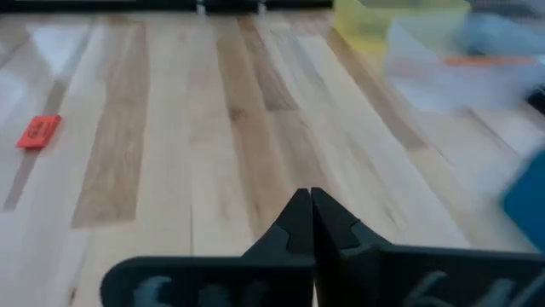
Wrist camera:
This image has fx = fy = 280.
- Point x=33, y=120 nearer to the lens than point x=509, y=102? Return JSON.
- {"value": true}
- What is the distance between point x=220, y=180 and point x=509, y=102, measured point to point in inches? Return JSON.
- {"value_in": 15.3}
- Out of point x=317, y=211 and point x=85, y=143, which one is the farther away? Return JSON.
- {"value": "point x=85, y=143"}
- What distance separates point x=220, y=180 from the camera in inches? Return JSON.
- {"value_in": 9.9}
- Give me the range from the camera to point x=410, y=16. (in inches) Return JSON.
- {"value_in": 15.7}
